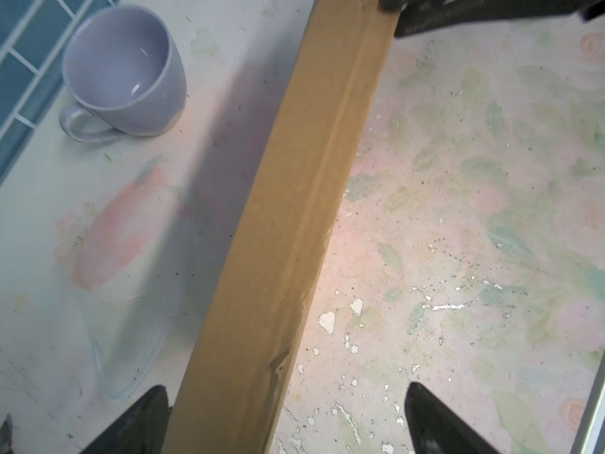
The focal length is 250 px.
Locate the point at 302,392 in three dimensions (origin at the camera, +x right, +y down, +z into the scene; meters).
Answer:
(-0.001, 0.160, 0.254)

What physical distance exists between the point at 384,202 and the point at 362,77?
0.175 m

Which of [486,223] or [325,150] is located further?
[486,223]

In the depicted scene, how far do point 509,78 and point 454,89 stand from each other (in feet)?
0.205

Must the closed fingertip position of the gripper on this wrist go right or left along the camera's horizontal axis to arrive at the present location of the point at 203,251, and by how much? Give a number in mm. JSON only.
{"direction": "left", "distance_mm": 109}

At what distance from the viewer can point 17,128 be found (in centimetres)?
33.1

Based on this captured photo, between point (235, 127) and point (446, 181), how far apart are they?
10.00 inches

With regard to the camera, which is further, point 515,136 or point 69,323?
point 515,136

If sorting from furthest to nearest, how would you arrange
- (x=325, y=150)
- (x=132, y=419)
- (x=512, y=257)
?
(x=512, y=257) > (x=325, y=150) > (x=132, y=419)

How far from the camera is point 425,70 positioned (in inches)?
12.88

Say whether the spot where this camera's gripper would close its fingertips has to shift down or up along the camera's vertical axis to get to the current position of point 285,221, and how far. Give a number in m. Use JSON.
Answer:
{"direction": "up", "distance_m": 0.058}

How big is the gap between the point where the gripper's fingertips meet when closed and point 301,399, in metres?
0.195

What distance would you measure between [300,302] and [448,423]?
0.216 ft

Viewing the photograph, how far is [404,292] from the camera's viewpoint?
0.274 metres

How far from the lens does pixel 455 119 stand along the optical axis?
0.314 m

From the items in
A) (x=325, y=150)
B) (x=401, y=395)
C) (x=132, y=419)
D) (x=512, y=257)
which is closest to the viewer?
(x=132, y=419)

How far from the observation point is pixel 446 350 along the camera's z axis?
26.1cm

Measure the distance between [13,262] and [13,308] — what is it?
53 millimetres

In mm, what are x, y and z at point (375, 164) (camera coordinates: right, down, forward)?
(82, -66, 304)

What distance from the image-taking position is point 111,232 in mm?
294

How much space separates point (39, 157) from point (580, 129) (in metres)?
0.654

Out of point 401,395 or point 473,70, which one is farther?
point 473,70

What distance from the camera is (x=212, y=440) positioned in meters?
0.104

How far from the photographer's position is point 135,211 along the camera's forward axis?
29.8cm

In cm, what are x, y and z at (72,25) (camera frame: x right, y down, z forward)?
(-32.8, -26.8, 35.7)

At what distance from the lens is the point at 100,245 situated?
290 millimetres

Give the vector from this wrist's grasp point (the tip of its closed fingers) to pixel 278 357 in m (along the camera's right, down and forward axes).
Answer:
(-0.005, -0.001, 0.020)
